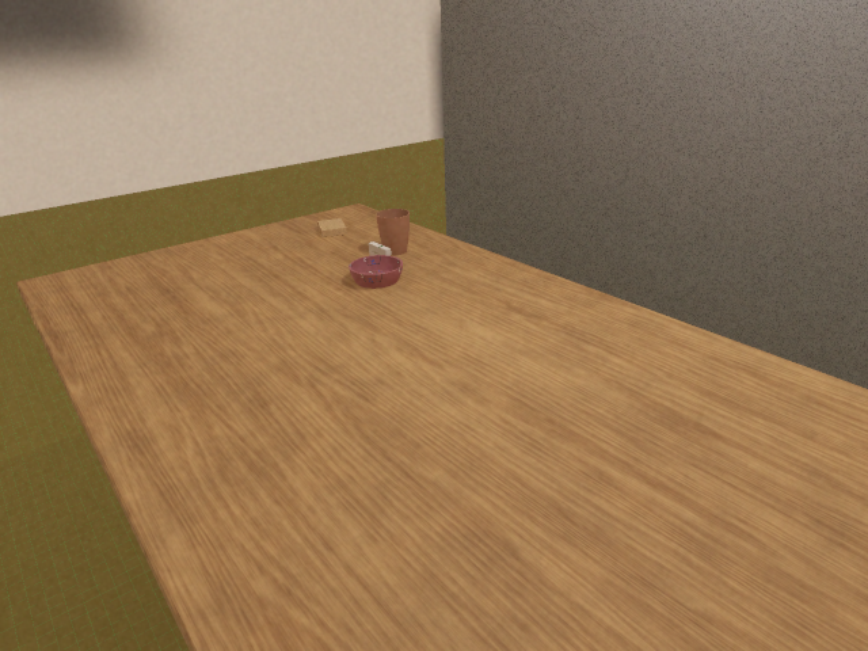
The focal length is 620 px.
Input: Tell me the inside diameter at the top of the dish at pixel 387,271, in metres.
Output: 0.08 meters
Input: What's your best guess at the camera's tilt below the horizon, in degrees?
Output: 27 deg
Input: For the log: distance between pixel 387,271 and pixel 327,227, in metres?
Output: 0.27 meters
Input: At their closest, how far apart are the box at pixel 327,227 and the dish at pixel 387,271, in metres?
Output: 0.22 meters
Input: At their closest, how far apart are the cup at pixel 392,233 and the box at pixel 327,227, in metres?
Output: 0.13 meters
